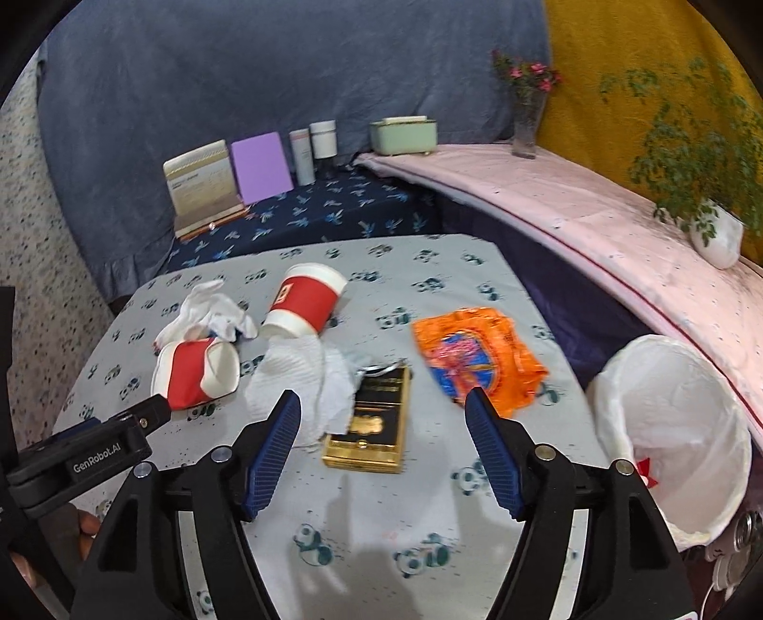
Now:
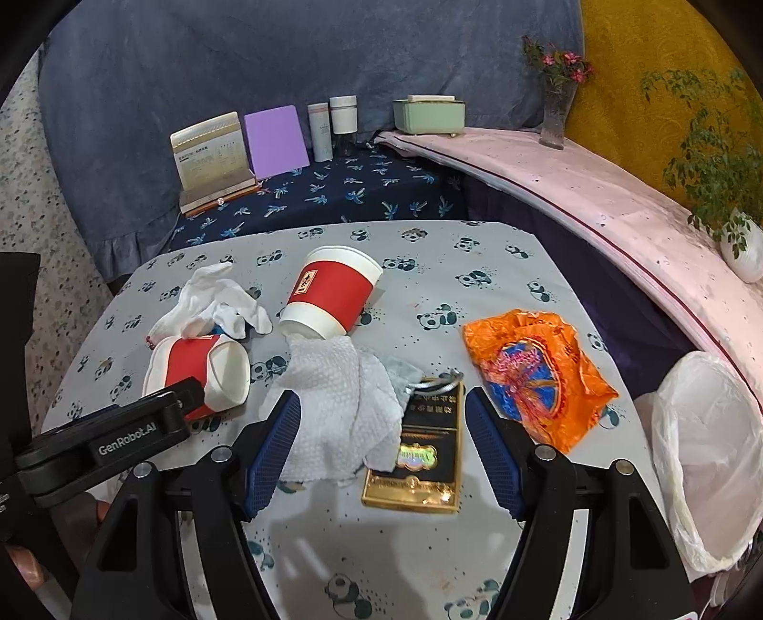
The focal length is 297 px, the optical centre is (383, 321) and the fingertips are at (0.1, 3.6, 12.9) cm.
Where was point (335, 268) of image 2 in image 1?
[307, 281]
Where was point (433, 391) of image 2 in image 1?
[379, 372]
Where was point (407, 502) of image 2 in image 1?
[357, 461]
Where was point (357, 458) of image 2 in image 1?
[321, 428]
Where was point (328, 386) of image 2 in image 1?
[297, 371]
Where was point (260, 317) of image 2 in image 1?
[247, 325]
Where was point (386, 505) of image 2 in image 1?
[342, 464]
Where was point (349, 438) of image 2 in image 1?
[314, 411]
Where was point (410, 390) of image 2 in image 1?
[361, 372]
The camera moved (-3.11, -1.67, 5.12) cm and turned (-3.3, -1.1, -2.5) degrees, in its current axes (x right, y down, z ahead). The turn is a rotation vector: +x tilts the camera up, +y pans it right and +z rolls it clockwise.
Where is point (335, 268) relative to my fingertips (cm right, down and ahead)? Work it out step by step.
In image 1: (307, 281)
Lens distortion: too large to triangulate
Depth ≈ 25.1 cm
Right of the camera = (x - centre x) × depth / focal length = (335 - 383) × 25.1 / 297 = -4.1 cm
Down from the camera = (y - centre y) × depth / focal length = (268 - 321) × 25.1 / 297 = -4.5 cm
From the fingertips = (right, down, depth) - fingertips = (-4.1, -4.5, 25.1) - (0.1, 3.6, 12.9) = (-4.2, -8.1, 12.2) cm
If I closed now, would that point be between the fingertips? no
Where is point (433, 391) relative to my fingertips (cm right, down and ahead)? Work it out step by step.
In image 1: (379, 372)
Lens distortion: small
Without the rotation = (379, 372) rotated by (3.3, 1.1, 2.5) degrees = (383, 354)
Shift in x = 383 - 433 = -50 px
Pixels from centre = 383 - 383 = 0 px
Depth = (focal length × move right - pixels from centre × move ahead) / shift = (297 × (-3.11) - 0 × 5.12) / (-50) = (-923.67 - 0) / (-50) = -923.67 / (-50) = 18.5 cm
Right of the camera ≈ 3.2 cm
Down from the camera ≈ 4.5 cm
From the fingertips = (right, down, depth) - fingertips = (3.2, 4.5, 18.5) - (0.1, 3.6, 12.9) = (3.1, 0.9, 5.6) cm
If I closed now, would that point be between the fingertips? no
